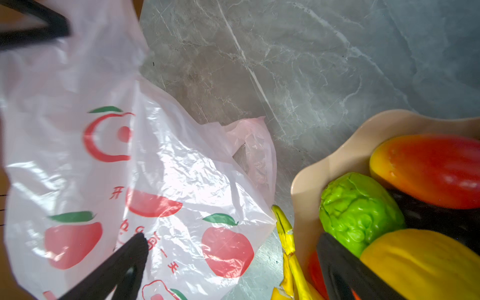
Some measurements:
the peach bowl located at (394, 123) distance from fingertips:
17cm
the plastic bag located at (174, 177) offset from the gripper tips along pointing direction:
8cm
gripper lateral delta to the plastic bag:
left: 6cm
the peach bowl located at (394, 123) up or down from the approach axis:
up
